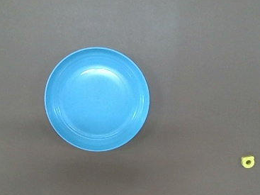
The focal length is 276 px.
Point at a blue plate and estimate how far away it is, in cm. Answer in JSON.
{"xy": [97, 98], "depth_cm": 53.3}
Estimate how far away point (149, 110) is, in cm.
54.8
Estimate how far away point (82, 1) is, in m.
0.504
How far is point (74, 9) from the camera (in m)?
0.506
